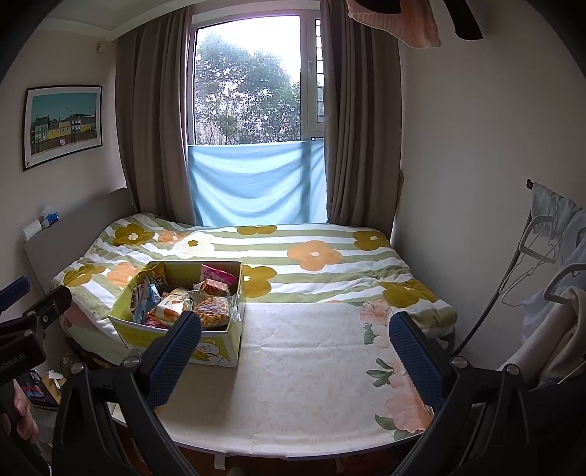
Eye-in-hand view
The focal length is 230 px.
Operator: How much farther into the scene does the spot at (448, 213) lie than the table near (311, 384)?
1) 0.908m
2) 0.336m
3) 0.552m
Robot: 3
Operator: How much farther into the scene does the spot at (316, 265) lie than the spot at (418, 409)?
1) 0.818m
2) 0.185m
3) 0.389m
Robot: 1
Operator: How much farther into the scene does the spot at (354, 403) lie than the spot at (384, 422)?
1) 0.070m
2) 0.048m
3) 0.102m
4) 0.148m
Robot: 2
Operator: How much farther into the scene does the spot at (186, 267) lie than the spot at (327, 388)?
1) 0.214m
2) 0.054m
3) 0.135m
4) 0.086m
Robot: 1
